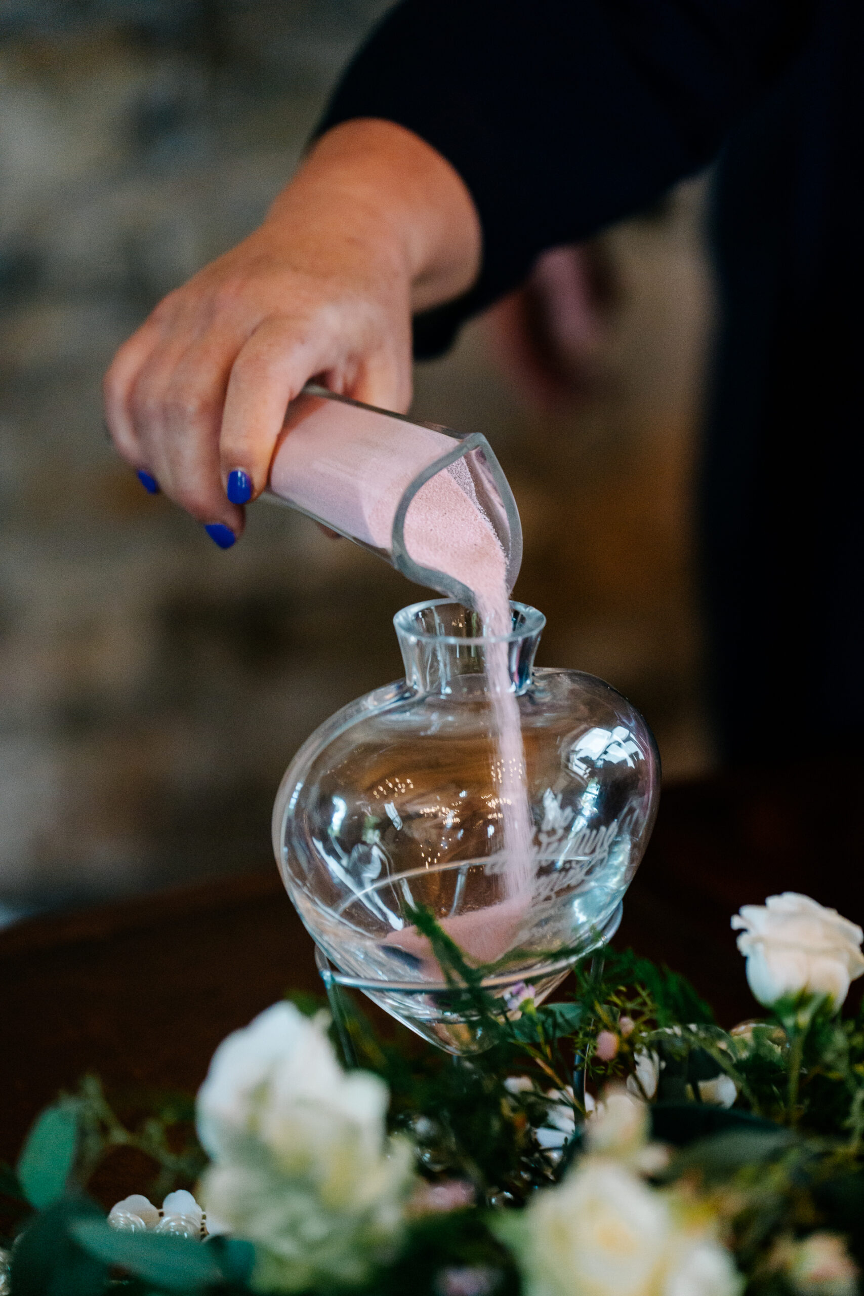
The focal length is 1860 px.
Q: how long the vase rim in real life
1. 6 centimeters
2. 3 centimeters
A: 1
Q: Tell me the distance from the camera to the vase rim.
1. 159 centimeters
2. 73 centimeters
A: 2
